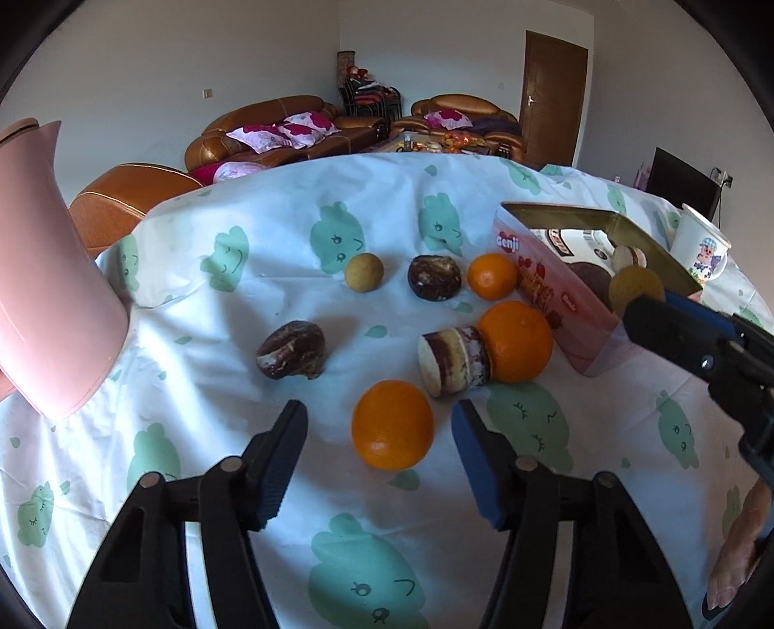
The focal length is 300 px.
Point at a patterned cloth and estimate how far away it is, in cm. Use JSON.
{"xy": [364, 546], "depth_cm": 9.7}
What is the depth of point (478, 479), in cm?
7.8
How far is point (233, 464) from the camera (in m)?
0.070
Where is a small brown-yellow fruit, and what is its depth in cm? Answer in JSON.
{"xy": [364, 274], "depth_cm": 20.0}
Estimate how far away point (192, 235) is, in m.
0.210
